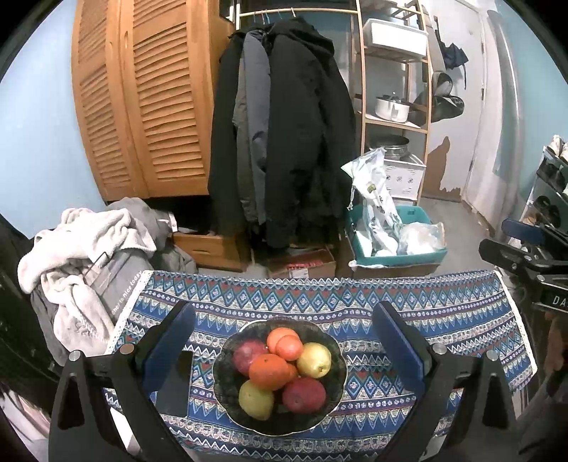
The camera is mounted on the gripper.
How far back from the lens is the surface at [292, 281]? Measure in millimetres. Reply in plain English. The distance between the lens and the surface at [292, 281] is 525 millimetres.
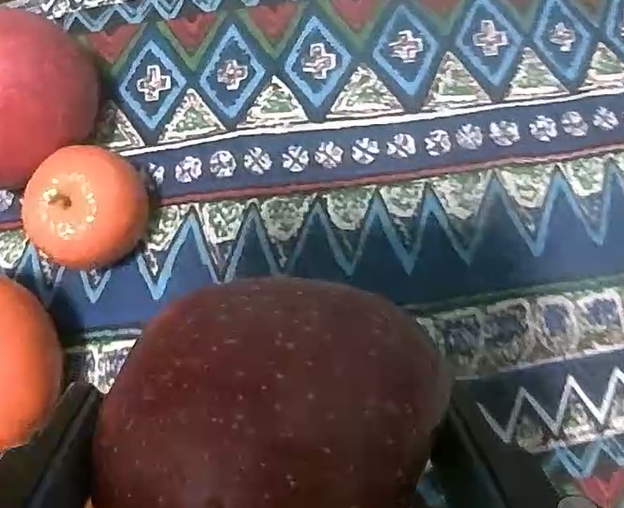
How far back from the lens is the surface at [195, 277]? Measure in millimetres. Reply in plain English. The distance between the lens and the surface at [195, 277] is 211 millimetres.
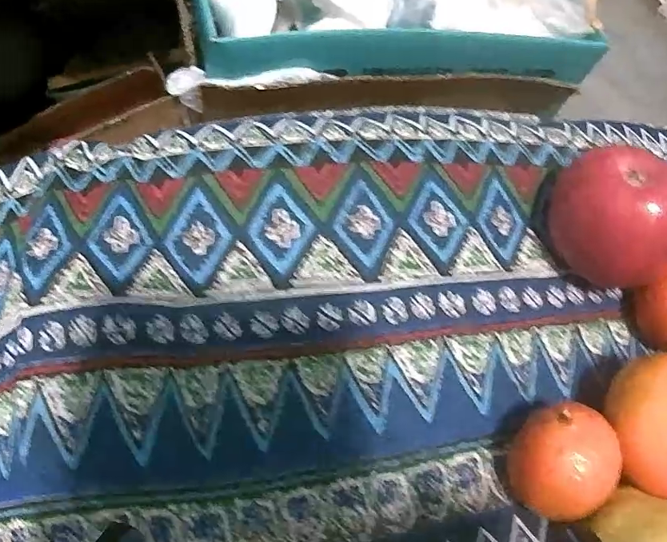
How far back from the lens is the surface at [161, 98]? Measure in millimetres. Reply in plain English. The distance between the lens and the surface at [161, 98] is 525 millimetres.
